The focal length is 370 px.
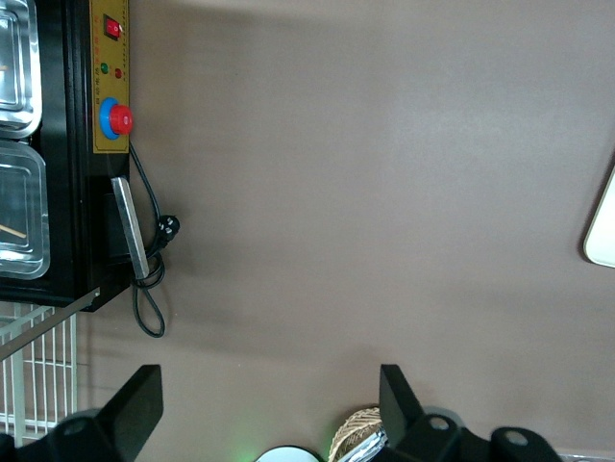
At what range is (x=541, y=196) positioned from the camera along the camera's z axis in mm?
583

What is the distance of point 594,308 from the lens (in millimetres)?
624

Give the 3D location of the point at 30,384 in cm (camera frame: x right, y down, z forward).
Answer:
(-52.3, 27.7, 69.3)

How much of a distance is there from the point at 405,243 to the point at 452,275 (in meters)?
0.10

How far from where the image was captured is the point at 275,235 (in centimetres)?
61.0

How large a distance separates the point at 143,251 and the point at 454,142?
493mm

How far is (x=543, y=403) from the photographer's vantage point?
671 millimetres

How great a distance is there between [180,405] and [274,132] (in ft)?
1.73

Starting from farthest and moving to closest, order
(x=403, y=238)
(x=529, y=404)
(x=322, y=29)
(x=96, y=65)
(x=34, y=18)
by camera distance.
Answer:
(x=529, y=404)
(x=403, y=238)
(x=322, y=29)
(x=96, y=65)
(x=34, y=18)

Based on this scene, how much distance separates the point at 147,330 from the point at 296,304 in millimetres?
272

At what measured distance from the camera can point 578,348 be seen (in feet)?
2.11

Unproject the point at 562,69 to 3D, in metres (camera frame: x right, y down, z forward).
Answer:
(0.367, -0.241, 0.538)

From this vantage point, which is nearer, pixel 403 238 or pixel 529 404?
pixel 403 238

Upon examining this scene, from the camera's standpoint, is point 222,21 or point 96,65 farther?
point 222,21

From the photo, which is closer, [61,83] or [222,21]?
[61,83]

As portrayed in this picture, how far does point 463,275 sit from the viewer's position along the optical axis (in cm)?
61.6

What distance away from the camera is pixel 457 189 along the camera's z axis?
583mm

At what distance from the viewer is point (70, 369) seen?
2.244 feet

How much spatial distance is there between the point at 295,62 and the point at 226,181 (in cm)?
20.8

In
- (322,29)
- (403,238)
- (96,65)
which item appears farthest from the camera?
(403,238)

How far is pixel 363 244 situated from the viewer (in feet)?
2.00

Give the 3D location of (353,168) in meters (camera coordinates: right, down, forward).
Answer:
(0.067, -0.104, 0.581)

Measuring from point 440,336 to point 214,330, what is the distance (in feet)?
1.30
